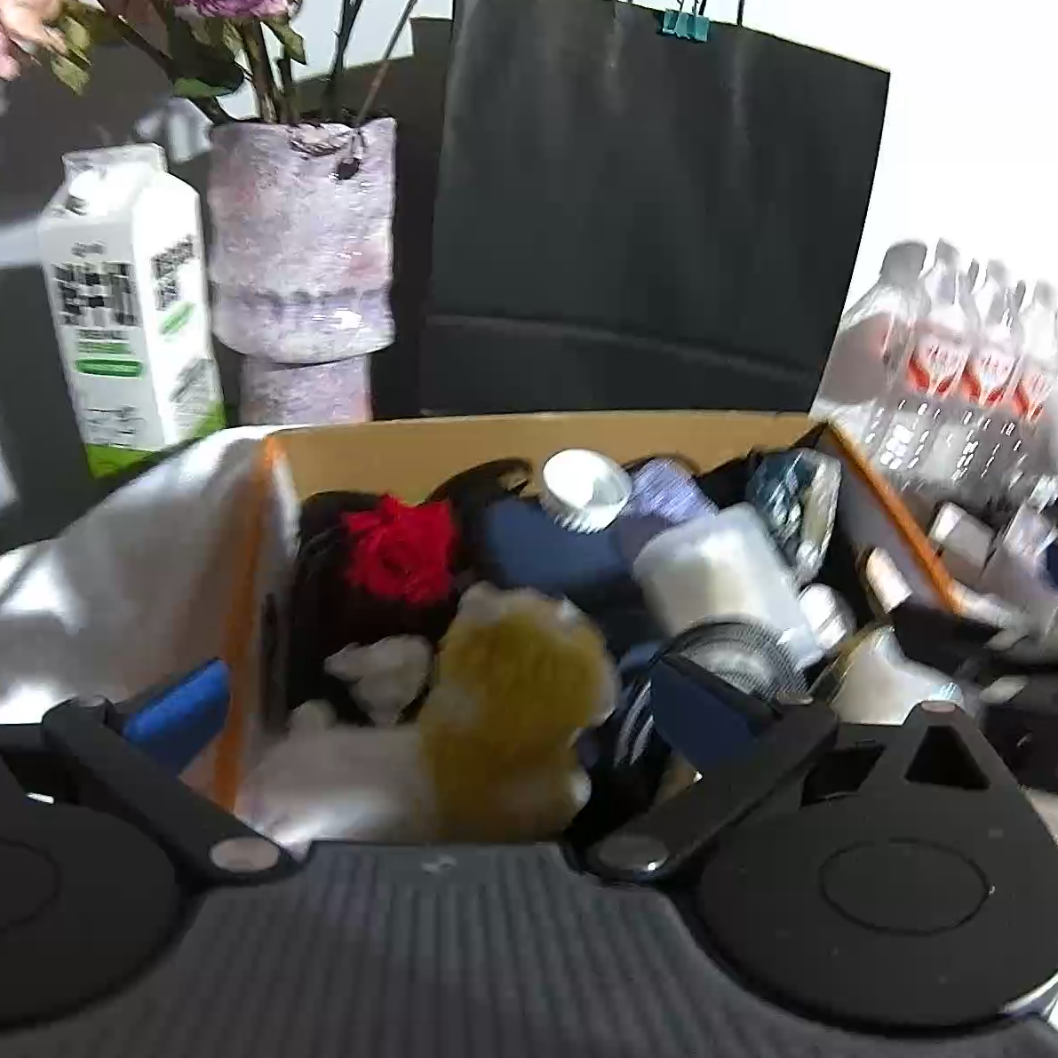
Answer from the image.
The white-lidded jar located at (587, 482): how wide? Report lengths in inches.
1.6 in
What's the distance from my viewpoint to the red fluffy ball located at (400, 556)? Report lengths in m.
0.299 m or so.
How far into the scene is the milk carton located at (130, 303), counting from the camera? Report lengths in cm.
Approximately 32.4 cm.
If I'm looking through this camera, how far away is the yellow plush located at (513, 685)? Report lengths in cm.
About 19.5 cm from the camera.
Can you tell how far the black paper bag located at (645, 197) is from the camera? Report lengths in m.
The depth is 0.329 m.
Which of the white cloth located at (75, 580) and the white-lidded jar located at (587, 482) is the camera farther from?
The white-lidded jar is deeper.
